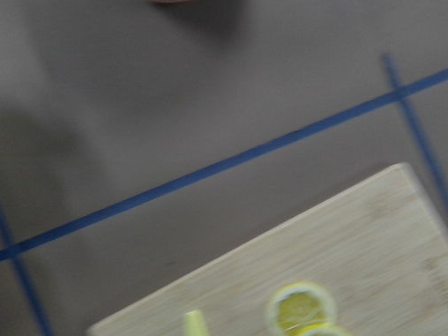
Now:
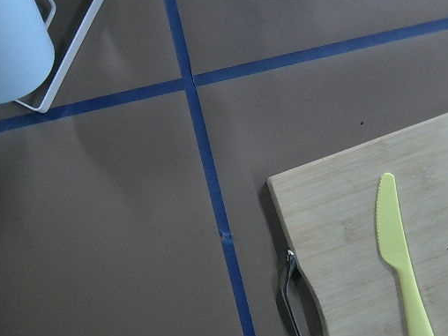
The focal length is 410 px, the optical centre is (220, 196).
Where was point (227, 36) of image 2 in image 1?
[38, 206]
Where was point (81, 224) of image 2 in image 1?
out of view
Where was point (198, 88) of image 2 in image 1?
[22, 254]
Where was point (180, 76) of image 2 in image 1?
[4, 246]
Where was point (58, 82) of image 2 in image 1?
out of view
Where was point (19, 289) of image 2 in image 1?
out of view
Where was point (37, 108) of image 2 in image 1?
out of view
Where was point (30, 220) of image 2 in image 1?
out of view
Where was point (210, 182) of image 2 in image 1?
out of view
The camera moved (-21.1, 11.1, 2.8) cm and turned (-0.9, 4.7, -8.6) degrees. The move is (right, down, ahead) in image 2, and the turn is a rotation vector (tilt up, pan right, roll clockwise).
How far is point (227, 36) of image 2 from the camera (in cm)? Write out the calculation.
Same point in image 1: (38, 206)
Lens distortion: small
Corrected for the turn = (38, 206) rotated by (0.9, -4.7, 8.6) degrees = (-3, 169)
Parallax in x = -3 - 227 = -230 px
Pixels from centre = -3 - 220 = -223 px
Depth = (focal length × move right - pixels from centre × move ahead) / parallax = (410 × (-21.1) - (-223) × 2.8) / (-230) = (-8651 - (-624.4)) / (-230) = -8026.6 / (-230) = 34.9 cm
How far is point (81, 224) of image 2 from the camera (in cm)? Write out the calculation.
Same point in image 1: out of view, so can't triangulate
Depth by eye ≈ 34.8 cm
